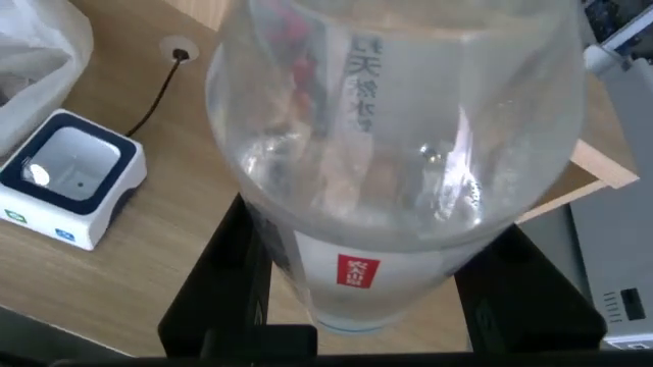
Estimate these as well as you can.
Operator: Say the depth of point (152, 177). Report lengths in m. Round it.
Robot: 0.42m
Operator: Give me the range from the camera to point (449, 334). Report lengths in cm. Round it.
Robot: 51cm
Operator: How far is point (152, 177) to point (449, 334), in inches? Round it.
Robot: 19in
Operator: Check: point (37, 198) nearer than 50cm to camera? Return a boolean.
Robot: true
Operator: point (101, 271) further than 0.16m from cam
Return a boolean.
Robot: true
